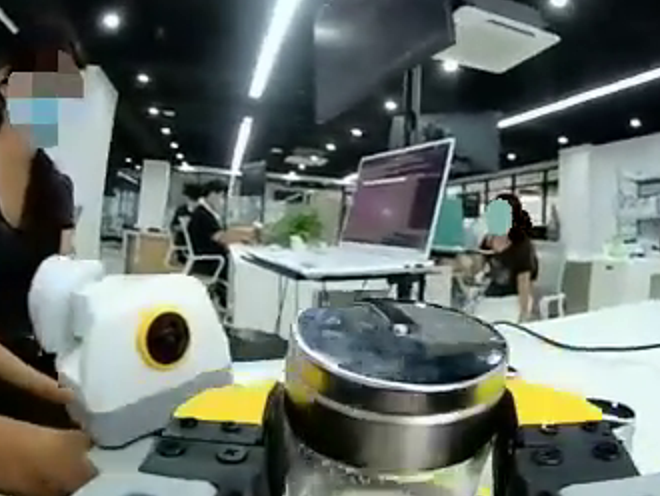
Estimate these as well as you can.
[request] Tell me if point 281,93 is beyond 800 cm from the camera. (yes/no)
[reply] No
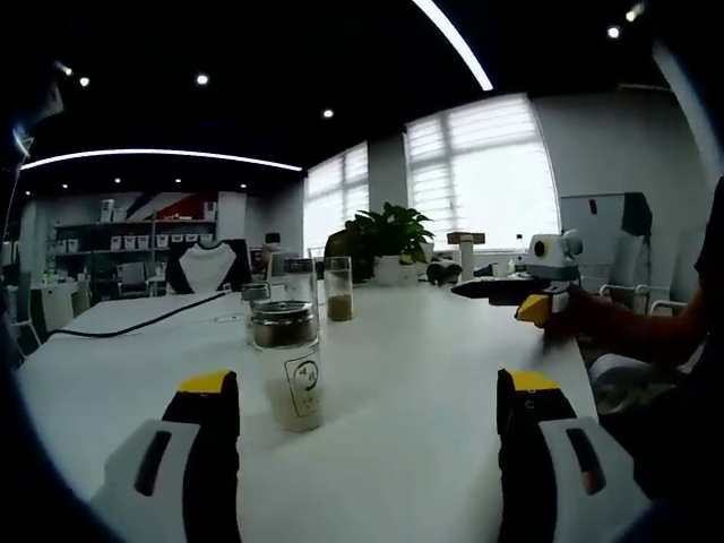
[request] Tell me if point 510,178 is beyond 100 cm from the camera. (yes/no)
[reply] Yes
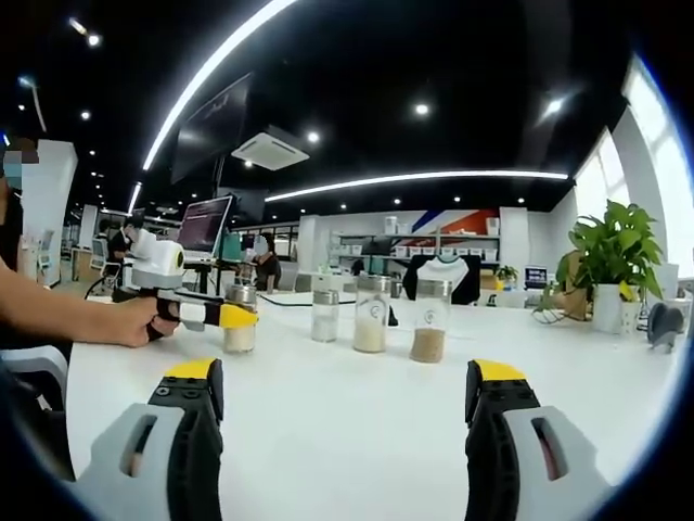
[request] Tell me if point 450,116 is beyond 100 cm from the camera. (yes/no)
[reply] Yes
